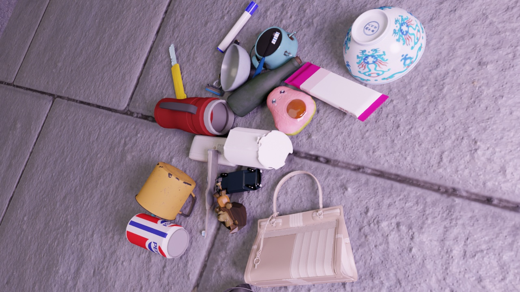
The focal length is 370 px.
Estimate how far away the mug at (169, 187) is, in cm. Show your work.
Edge pixels: (146, 180), (192, 210)
Actual span parallel to the image plane ~ 12.2 cm
Span in pixels = sqrt((192 - 146)**2 + (210 - 180)**2) = 55 px
Depth = focal length * actual span / span in pixels = 370 * 12.2 / 55 = 82.1 cm
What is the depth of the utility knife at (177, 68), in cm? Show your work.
Edge pixels: (169, 46), (181, 99)
Actual span parallel to the image plane ~ 14.6 cm
Span in pixels = sqrt((181 - 169)**2 + (99 - 46)**2) = 54 px
Depth = focal length * actual span / span in pixels = 370 * 14.6 / 54 = 100.0 cm
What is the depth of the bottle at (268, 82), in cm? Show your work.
Edge pixels: (230, 109), (300, 59)
Actual span parallel to the image plane ~ 17.9 cm
Span in pixels = sqrt((300 - 230)**2 + (109 - 59)**2) = 86 px
Depth = focal length * actual span / span in pixels = 370 * 17.9 / 86 = 77.0 cm
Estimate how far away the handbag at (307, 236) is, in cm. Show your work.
Edge pixels: (300, 170), (300, 285)
Actual span parallel to the image plane ~ 19.9 cm
Span in pixels = 285 - 170 = 115 px
Depth = focal length * actual span / span in pixels = 370 * 19.9 / 115 = 64.0 cm
